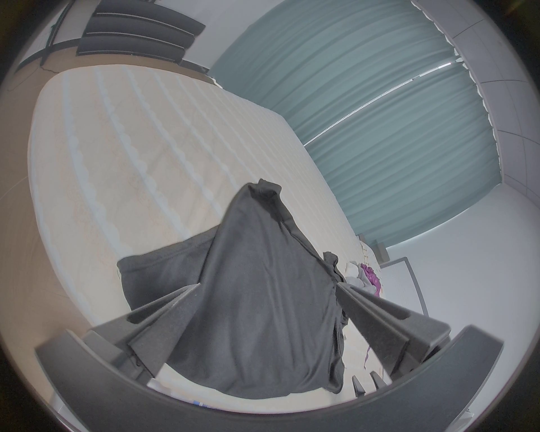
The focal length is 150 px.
Input: I'm wondering how far the surface at (212, 266) is from the surface at (296, 193). Tell me briefly.
Output: Looks like 16.9 inches.
Input: How far does the surface at (186, 338) lie from the point of view of this shot? Tell me briefly.
Output: 4.5 inches from the camera.
Input: Check: the surface at (189, 211) nearer than 10 inches to camera?
Output: yep
Input: Say the depth of the surface at (182, 193). Tell me briefly.
Output: Around 7.8 inches.
Input: The surface at (318, 198) and the surface at (212, 266): which is further from the camera? Tell me briefly.
Output: The surface at (318, 198), it's more distant.
Input: How far would I have to move to get from the surface at (318, 198) to the surface at (211, 308) in a straight line? Tell me briefly.
Output: Roughly 28.8 inches in a straight line.
Input: Camera-to-surface at (211, 308) range? Tell me briefly.
Output: The surface at (211, 308) sits about 6.1 inches away.
Input: How far away does the surface at (296, 193) sit from the point where this was shot? Tell me briefly.
Output: It's about 21.3 inches away.
